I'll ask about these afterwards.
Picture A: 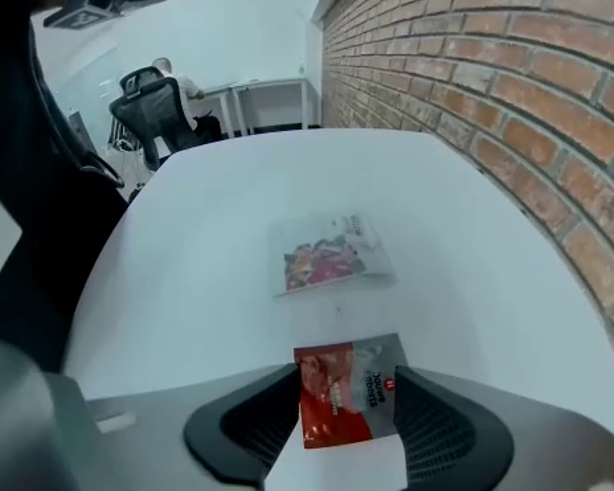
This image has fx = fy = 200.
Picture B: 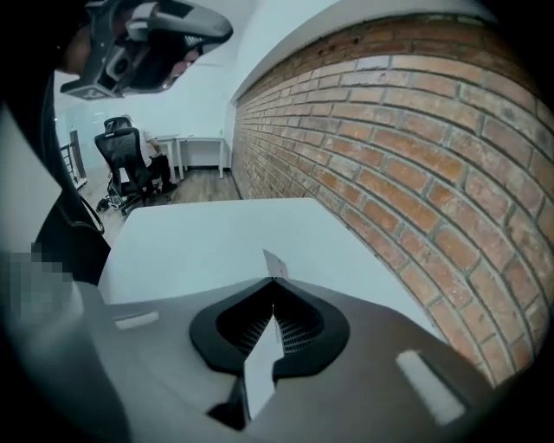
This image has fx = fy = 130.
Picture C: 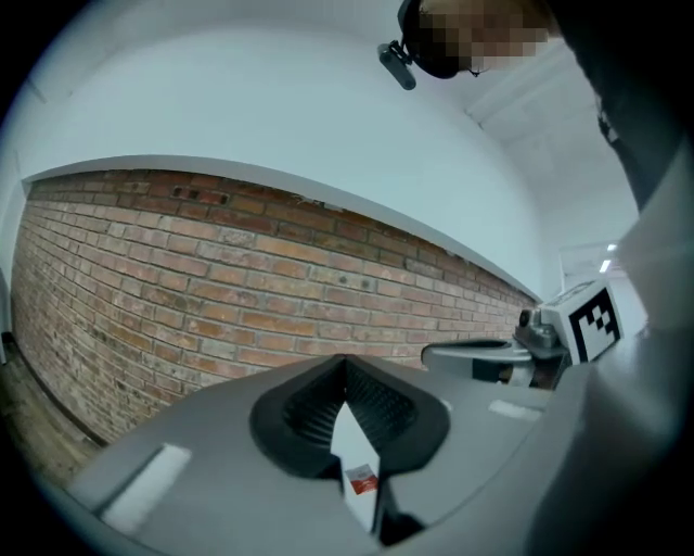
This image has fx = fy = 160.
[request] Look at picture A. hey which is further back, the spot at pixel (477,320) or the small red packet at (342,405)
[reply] the spot at pixel (477,320)
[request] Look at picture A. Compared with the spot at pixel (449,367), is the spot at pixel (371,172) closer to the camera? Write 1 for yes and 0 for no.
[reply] 0
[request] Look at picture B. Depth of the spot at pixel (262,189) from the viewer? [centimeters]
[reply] 97.9 centimeters
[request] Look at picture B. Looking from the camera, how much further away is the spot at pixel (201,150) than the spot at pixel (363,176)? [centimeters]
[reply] 187.6 centimeters
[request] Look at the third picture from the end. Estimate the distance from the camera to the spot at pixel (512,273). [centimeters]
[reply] 13.1 centimeters
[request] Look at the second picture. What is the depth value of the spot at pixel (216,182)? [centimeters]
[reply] 209.5 centimeters
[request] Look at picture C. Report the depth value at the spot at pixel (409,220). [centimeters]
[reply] 49.7 centimeters
